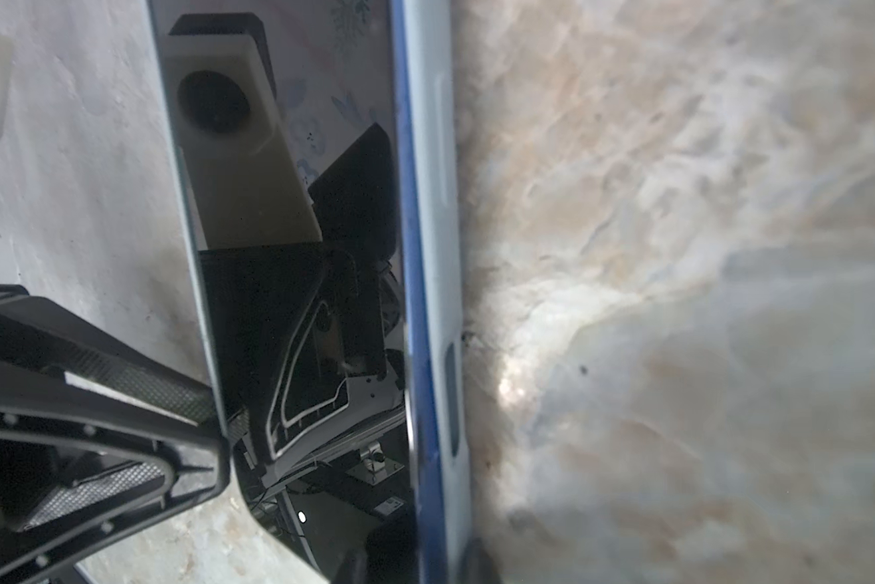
Prompt: Relative to the hand, does the phone fall on the left or right?
Response: Left

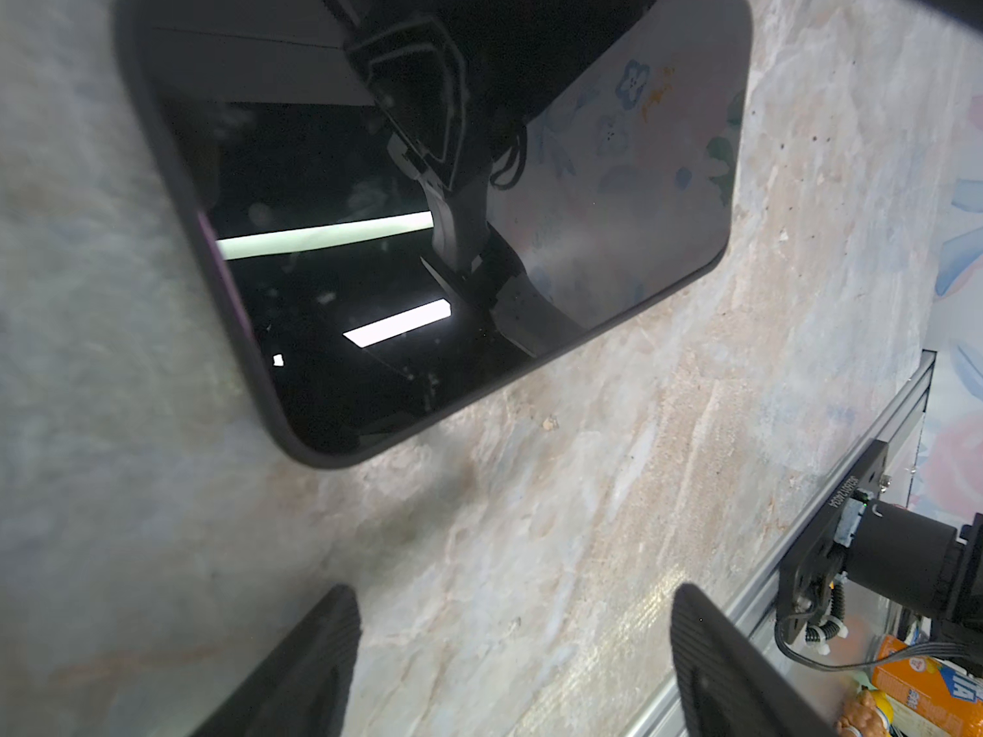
Prompt: Relative to the hand, does the phone at column 445, row 146 fall on the left or right?
Response: Left

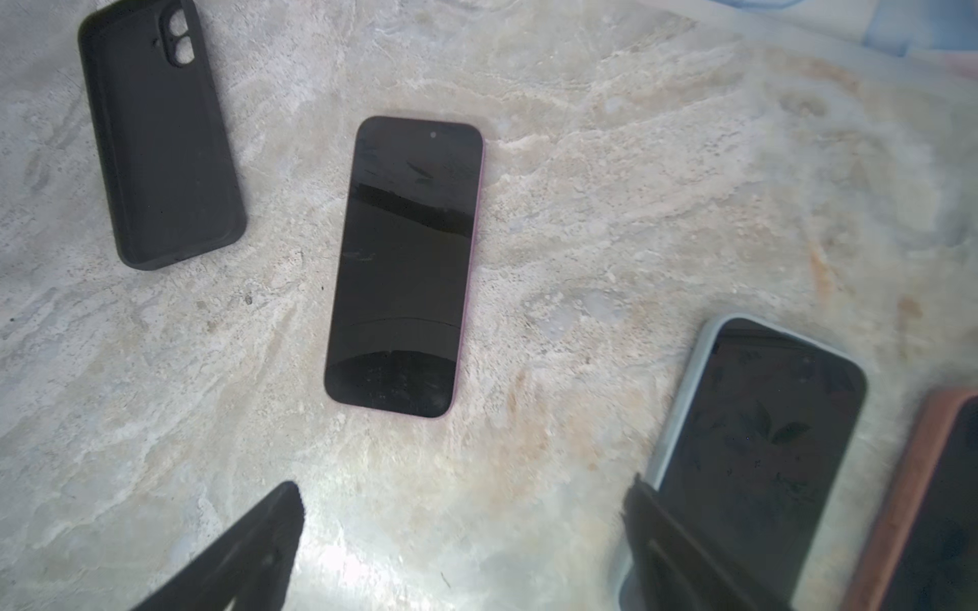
Prompt: Relative to the hand, does the black phone case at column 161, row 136 fall on the left or right?
Response: Left

